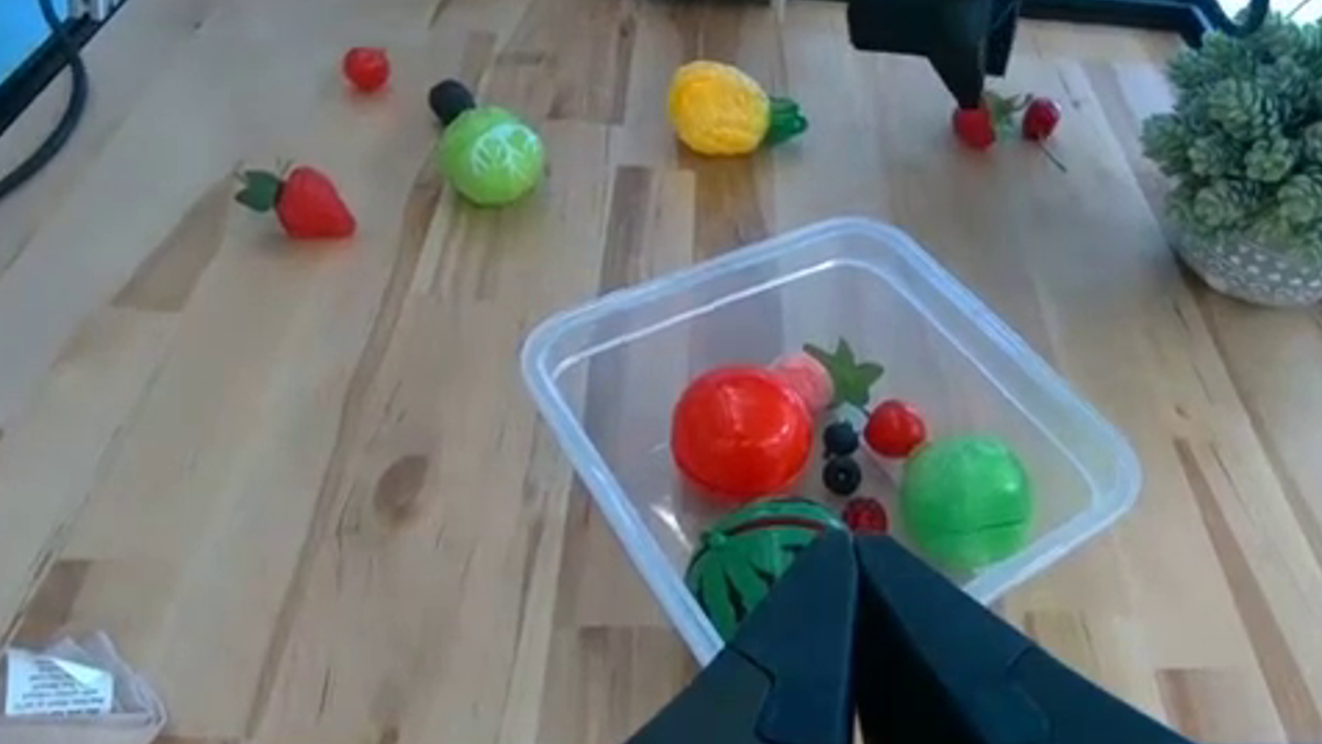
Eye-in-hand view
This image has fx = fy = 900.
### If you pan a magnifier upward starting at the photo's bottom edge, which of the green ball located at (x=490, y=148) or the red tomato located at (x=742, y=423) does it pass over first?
the red tomato

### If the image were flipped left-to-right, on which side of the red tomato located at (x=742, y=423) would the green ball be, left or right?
right

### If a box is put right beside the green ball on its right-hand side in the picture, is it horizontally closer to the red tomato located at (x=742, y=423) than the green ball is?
yes

